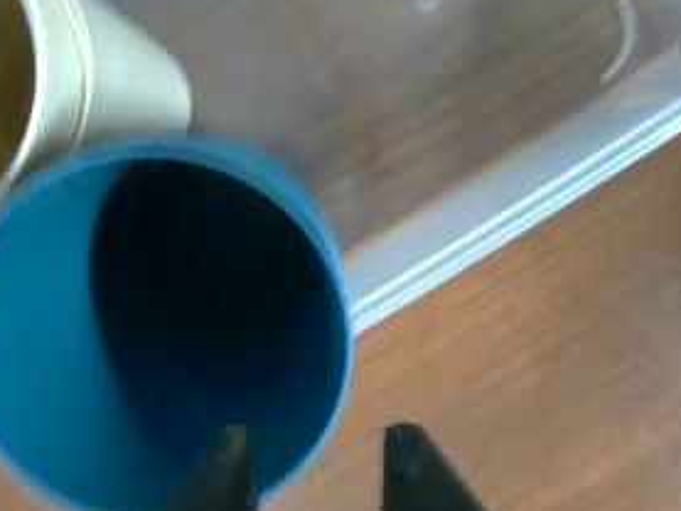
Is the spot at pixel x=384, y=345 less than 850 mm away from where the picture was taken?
Yes

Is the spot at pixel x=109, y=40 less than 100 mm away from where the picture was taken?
No

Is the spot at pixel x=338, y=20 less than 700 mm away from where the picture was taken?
Yes

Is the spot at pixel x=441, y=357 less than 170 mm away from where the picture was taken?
No

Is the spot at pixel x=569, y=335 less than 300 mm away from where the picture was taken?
No

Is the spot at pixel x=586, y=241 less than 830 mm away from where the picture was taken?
Yes

